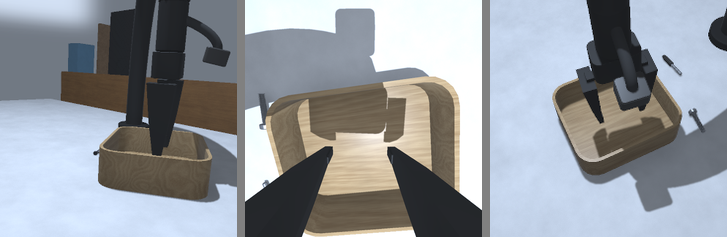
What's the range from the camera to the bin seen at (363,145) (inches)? 7.5 inches
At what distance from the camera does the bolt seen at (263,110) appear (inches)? 7.0 inches
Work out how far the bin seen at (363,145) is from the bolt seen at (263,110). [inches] 5.5 inches
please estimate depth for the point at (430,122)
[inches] 7.0 inches
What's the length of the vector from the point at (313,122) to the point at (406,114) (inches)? 5.0 inches
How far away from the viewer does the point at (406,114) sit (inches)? 7.1 inches
